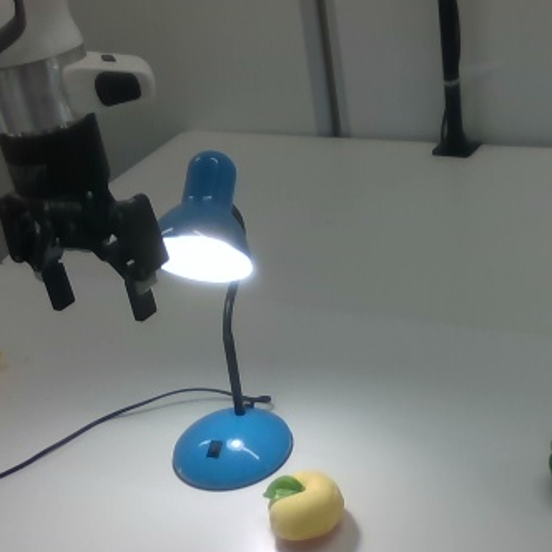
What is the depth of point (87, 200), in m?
0.783
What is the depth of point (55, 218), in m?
0.807
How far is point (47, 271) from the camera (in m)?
0.856
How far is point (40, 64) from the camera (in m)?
0.717
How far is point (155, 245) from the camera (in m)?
0.797
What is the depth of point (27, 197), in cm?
77.3
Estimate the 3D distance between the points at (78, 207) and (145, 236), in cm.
5.9
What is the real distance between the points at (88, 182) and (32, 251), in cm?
11.8
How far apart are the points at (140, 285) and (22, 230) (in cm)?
12.2
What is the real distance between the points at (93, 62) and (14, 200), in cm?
15.3
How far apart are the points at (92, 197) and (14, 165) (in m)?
0.061
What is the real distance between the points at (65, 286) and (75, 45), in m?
0.217
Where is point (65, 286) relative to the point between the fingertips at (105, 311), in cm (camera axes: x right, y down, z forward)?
-3.8, -2.2, 1.6
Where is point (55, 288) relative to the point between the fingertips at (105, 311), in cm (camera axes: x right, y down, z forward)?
-4.4, -2.0, 0.7
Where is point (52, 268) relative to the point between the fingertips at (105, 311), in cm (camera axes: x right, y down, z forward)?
-4.6, -3.7, 0.2
